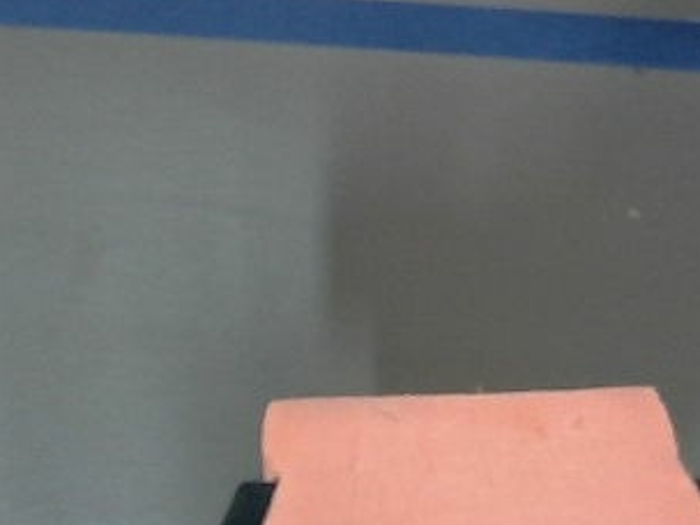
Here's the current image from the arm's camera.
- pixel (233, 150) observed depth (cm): 22.6
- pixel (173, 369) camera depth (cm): 23.5
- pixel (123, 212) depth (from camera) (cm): 23.0
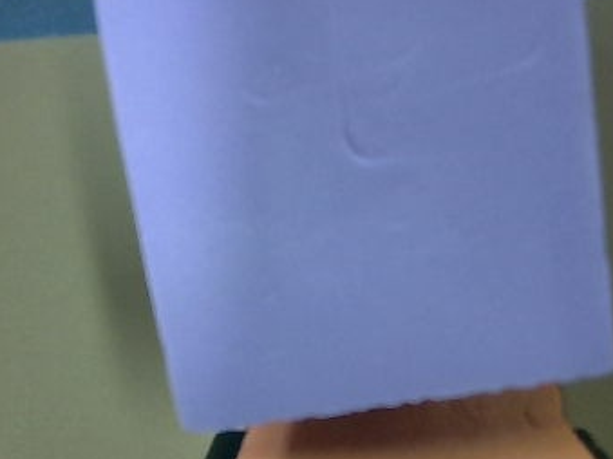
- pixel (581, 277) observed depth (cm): 10.4
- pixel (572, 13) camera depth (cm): 9.9
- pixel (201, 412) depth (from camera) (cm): 11.1
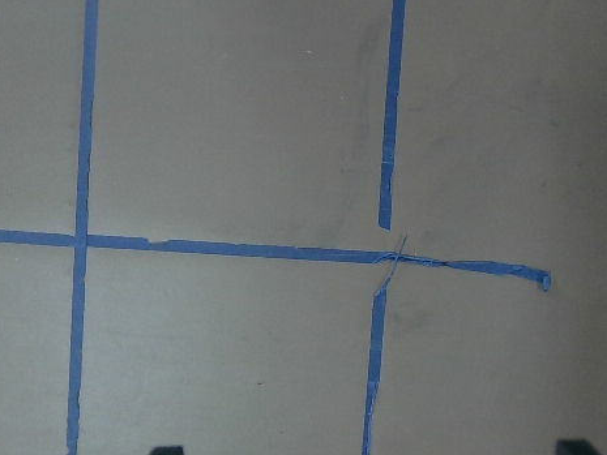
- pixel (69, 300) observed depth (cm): 49.6
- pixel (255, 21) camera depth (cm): 48.1
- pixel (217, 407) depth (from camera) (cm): 49.4
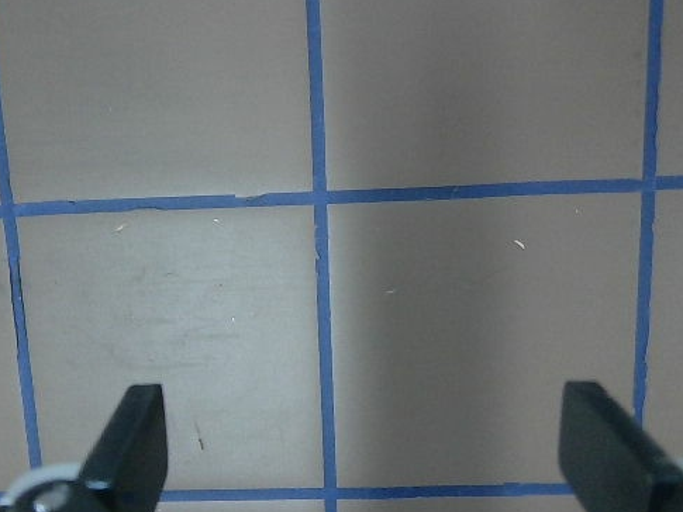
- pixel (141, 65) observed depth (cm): 47.4
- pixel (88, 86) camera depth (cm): 47.6
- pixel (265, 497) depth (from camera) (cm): 53.7
